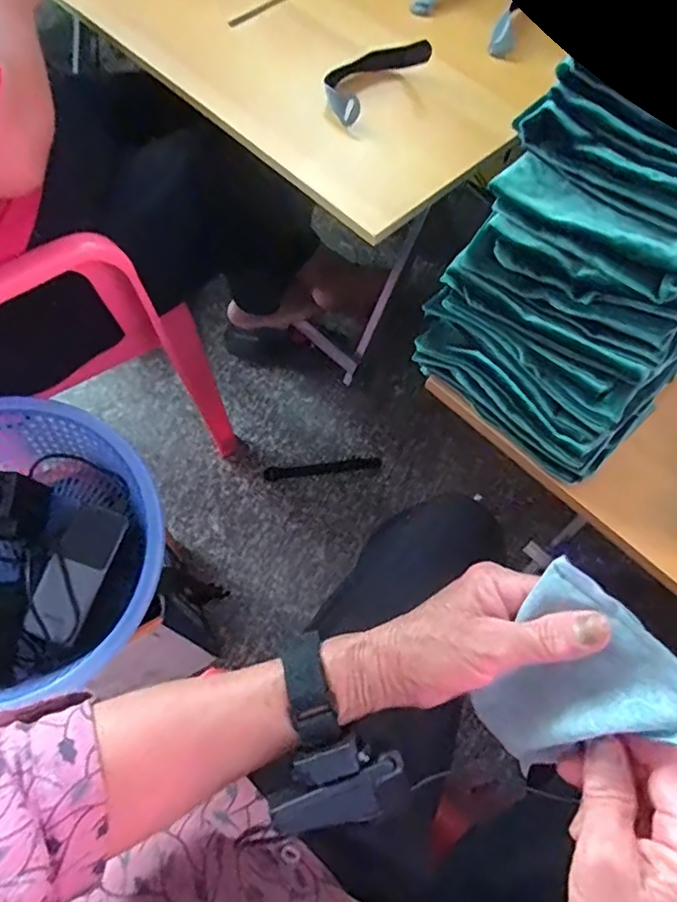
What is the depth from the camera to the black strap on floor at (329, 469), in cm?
100.5
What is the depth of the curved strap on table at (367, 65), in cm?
57.9
